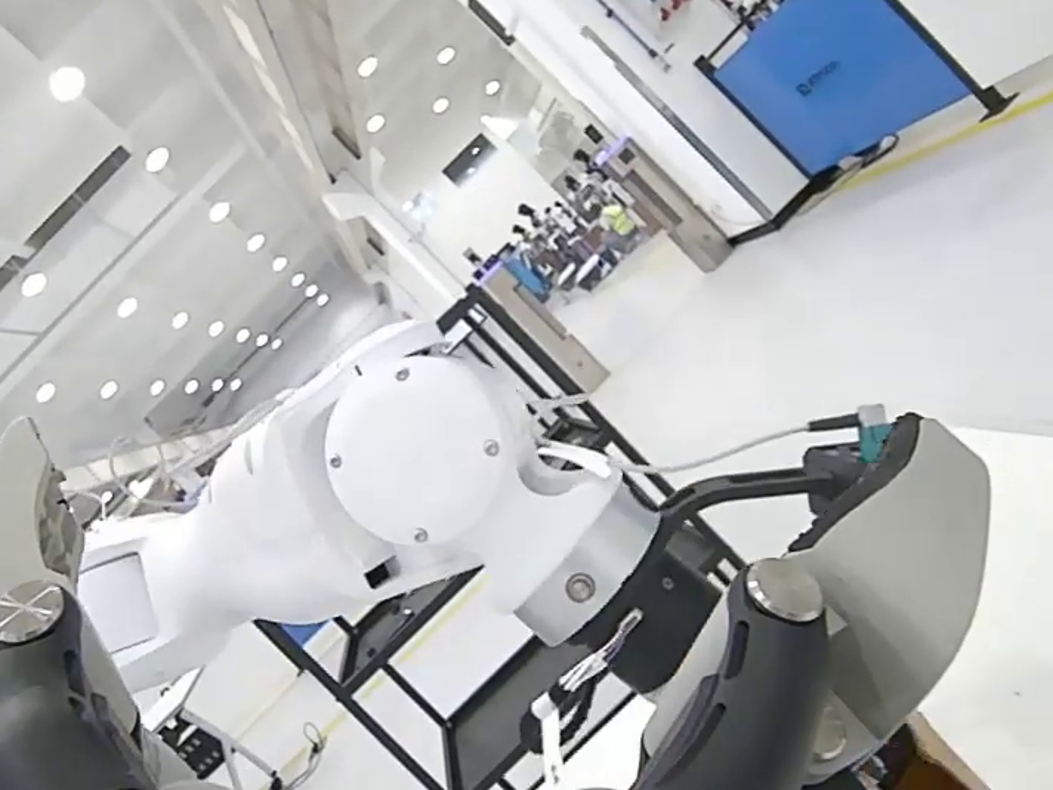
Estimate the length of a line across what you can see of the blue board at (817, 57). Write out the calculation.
Real size ≈ 83.1 cm
Edge pixels: (772, 13), (892, 132)
Size in the image = √((892 - 772)² + (132 - 13)²) = 169 px
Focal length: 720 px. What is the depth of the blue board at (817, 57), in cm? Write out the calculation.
Distance = focal length × real size / size in the image = 720 × 83.1 / 169 = 354.0 cm
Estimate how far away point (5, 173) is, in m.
4.276
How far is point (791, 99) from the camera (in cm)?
365.0
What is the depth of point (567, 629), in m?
0.284
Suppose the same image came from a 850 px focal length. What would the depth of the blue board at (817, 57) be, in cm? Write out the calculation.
Distance = focal length × real size / size in the image = 850 × 83.1 / 169 = 418.0 cm
